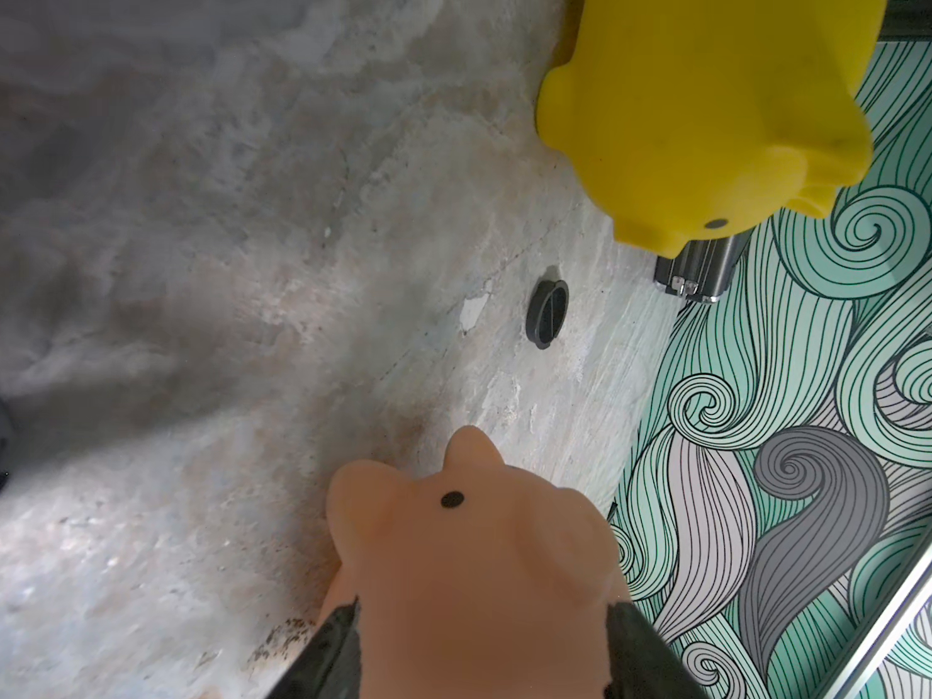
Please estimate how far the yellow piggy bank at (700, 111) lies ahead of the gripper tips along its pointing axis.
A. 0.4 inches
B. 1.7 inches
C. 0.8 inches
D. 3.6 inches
D
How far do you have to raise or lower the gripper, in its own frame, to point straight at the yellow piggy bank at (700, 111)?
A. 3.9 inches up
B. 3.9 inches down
A
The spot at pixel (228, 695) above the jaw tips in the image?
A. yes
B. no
B
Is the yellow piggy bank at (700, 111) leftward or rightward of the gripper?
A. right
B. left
A
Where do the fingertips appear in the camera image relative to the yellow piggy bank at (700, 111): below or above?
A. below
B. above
A
